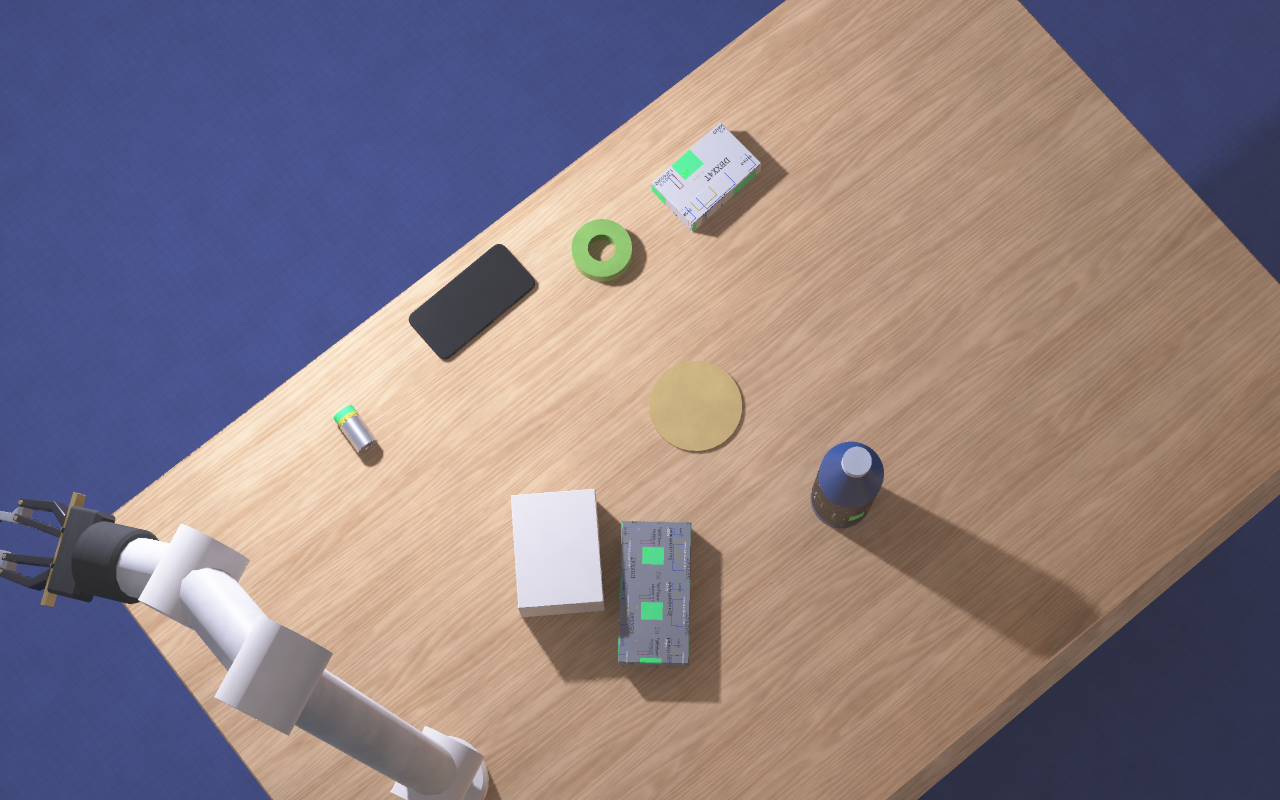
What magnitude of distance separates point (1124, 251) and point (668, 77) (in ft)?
3.610

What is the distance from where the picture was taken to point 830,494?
2303mm

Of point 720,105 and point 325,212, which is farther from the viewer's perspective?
point 325,212

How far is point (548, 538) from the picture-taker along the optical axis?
93.23 inches

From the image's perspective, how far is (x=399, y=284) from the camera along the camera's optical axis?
3348 mm

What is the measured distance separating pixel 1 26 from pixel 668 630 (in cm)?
171.7

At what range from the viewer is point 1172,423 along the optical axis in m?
2.464

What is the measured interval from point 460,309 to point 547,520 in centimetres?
28.2

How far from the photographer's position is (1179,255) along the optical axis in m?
2.511

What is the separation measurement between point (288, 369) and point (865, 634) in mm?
1236

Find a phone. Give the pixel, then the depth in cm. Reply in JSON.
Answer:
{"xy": [471, 301], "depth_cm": 249.3}

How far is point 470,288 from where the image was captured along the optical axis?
2.497 m

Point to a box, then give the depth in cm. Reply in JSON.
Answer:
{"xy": [557, 553], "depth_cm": 236.4}

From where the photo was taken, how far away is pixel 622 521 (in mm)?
2404

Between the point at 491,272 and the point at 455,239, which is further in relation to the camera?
the point at 455,239

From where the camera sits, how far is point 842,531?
243.6 centimetres

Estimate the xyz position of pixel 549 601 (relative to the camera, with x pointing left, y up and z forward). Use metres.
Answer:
(0.097, -0.217, 2.352)

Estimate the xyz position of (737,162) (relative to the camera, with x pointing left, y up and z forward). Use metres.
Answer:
(-0.112, 0.273, 2.509)
